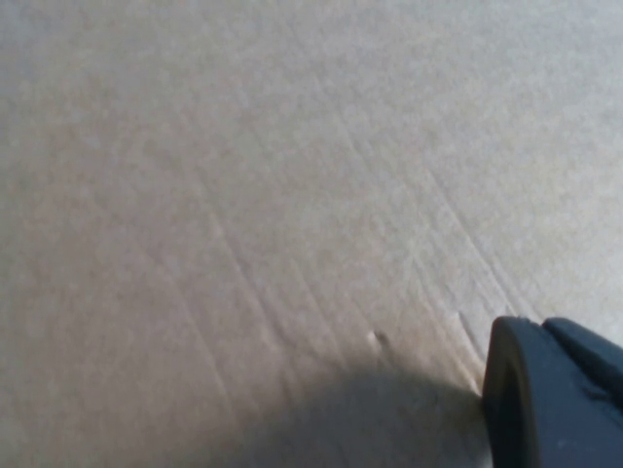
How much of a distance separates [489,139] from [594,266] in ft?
0.159

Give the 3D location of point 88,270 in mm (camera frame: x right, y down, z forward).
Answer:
(-49, 7, 130)

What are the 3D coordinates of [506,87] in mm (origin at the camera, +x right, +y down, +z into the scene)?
(64, -51, 199)

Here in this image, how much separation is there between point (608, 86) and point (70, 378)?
0.200m

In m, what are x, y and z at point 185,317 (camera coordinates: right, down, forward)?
(-0.028, 0.017, 0.131)

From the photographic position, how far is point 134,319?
127 millimetres

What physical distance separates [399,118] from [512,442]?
105mm

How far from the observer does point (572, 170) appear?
0.617ft

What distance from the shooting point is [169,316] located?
13.0 centimetres

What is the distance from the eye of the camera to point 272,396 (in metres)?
0.127

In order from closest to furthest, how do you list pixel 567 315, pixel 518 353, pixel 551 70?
pixel 518 353 → pixel 567 315 → pixel 551 70

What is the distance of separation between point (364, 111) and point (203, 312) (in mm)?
80

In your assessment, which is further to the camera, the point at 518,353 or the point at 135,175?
the point at 135,175

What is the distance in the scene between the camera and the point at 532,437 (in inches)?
3.11

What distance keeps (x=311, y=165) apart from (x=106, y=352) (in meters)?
0.071

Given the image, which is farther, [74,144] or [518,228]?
[518,228]

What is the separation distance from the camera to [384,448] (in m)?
0.129

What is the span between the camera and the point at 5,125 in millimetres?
142

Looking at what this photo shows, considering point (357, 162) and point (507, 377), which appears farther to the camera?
point (357, 162)

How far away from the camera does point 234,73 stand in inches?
6.64

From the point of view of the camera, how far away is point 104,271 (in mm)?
131

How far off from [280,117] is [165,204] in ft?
0.142

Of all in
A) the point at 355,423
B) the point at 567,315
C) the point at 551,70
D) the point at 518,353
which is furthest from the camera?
the point at 551,70
